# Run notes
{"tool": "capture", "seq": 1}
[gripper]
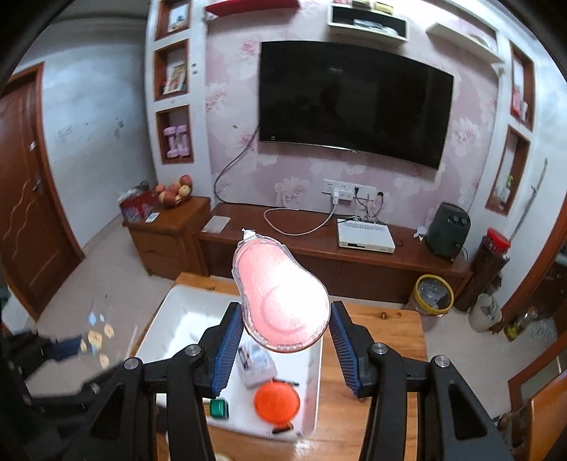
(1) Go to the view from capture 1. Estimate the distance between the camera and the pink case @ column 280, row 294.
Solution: 11.0 centimeters
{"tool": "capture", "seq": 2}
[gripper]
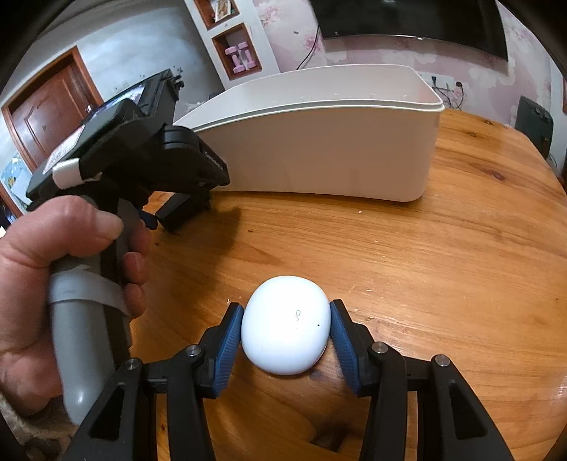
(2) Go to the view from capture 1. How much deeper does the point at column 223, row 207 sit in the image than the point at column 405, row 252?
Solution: 29.8 centimeters
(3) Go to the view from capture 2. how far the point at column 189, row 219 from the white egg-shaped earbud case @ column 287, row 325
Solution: 18.1 centimeters
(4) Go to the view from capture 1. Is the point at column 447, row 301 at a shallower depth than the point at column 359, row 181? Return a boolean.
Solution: true
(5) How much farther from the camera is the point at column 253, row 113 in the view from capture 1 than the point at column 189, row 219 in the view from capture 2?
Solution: 83.7 centimeters
